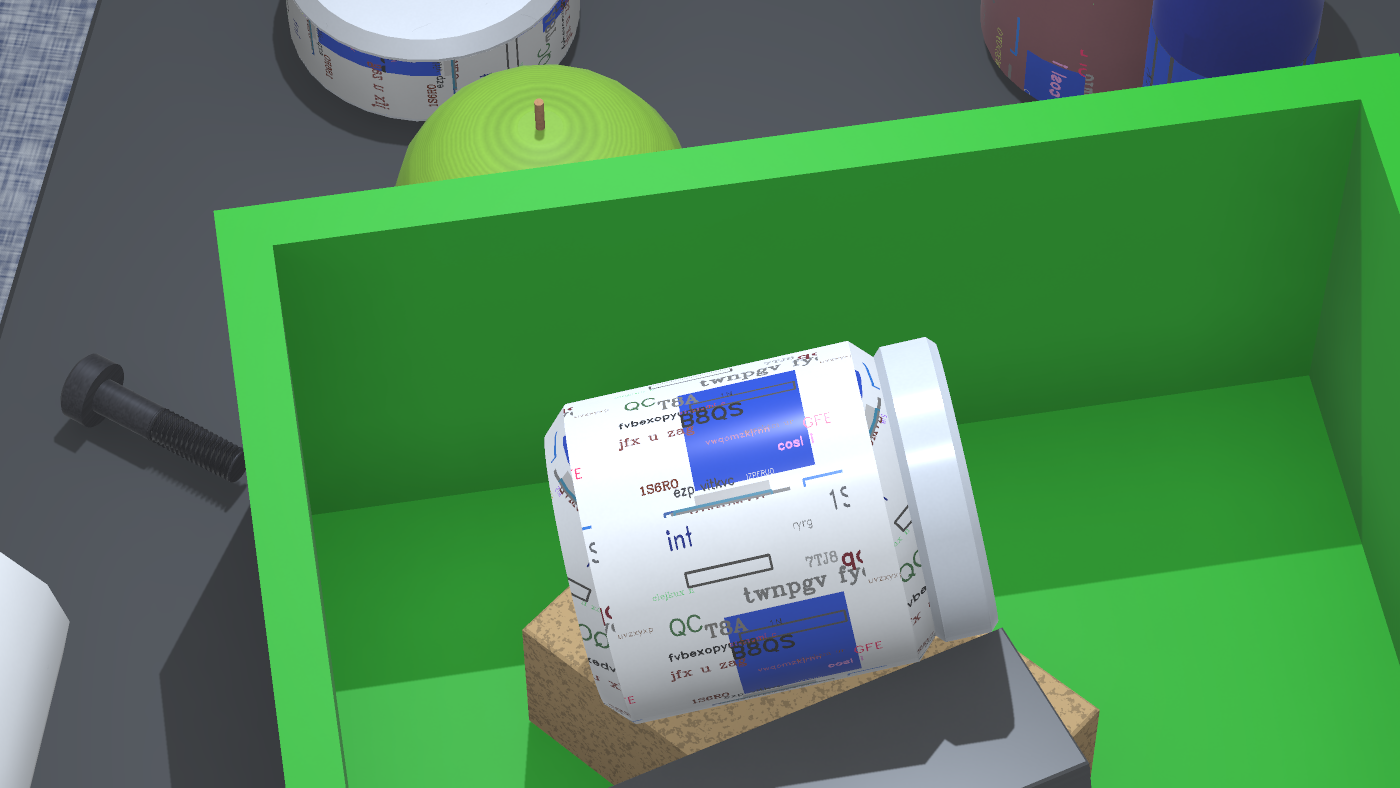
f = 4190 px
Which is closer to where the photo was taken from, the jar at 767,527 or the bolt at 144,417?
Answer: That's the jar.
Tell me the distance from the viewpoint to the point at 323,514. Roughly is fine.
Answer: It's roughly 1.12 m from the lens.
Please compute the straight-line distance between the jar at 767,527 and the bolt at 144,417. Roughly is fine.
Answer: About 0.24 m.
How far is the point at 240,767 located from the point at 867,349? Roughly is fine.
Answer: 0.20 m
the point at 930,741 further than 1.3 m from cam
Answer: No
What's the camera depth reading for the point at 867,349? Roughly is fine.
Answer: Roughly 1.10 m from the viewpoint.
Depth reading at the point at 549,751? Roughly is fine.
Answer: Roughly 1.07 m from the viewpoint.
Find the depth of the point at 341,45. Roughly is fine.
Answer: Roughly 1.18 m from the viewpoint.
